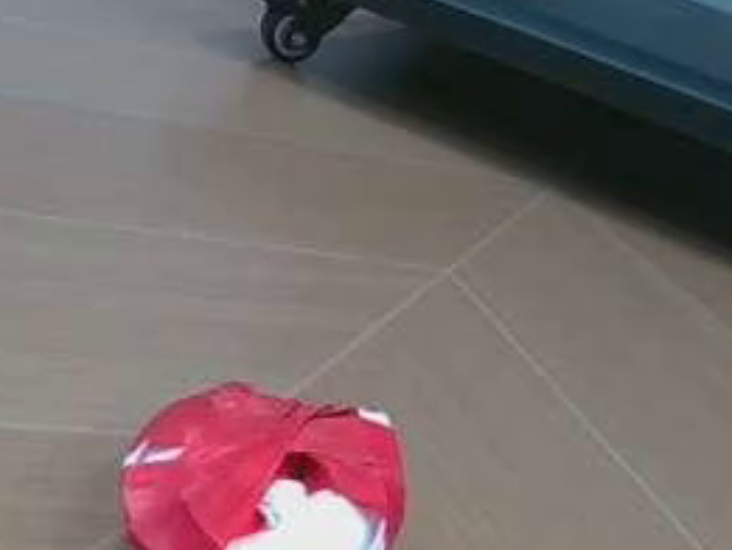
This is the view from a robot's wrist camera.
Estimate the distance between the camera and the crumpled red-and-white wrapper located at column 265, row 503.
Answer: about 228 millimeters
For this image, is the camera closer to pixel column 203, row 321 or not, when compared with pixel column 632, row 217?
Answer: yes
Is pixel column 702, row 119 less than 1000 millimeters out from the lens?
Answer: yes
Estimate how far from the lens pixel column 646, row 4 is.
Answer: about 851 millimeters
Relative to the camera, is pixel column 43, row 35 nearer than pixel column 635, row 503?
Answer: no
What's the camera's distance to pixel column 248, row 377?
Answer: about 346 millimeters
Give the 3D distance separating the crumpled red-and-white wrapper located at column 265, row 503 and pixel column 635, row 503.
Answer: about 166 millimeters
